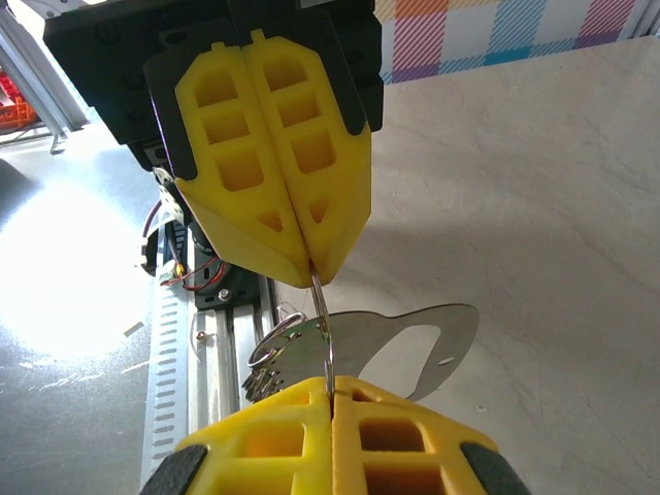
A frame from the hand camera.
* **pixel (601, 167) range from camera:** 51.7 cm
* **pixel (113, 18) range from camera:** 11.0 cm
* **pixel (34, 192) range from camera:** 57.3 cm
